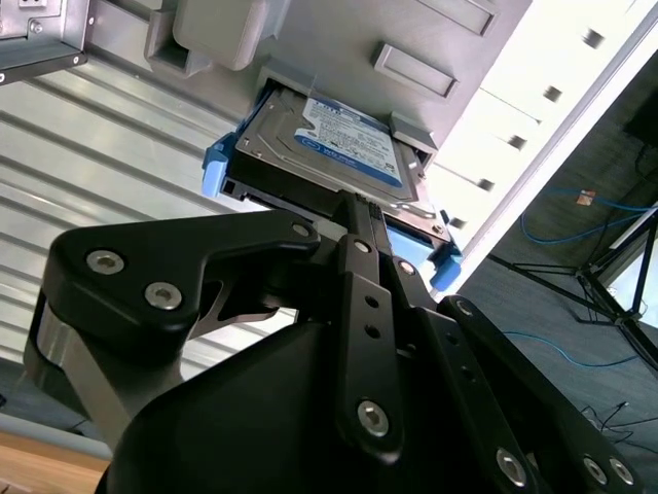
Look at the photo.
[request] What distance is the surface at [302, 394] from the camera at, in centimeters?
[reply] 7.1 centimeters
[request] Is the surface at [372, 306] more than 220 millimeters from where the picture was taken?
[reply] nope
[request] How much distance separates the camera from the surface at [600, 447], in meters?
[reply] 0.085 meters
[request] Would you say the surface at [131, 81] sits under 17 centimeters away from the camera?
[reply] nope
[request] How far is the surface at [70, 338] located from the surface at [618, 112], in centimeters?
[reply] 133.6 centimeters
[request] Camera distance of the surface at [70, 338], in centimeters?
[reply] 7.5 centimeters
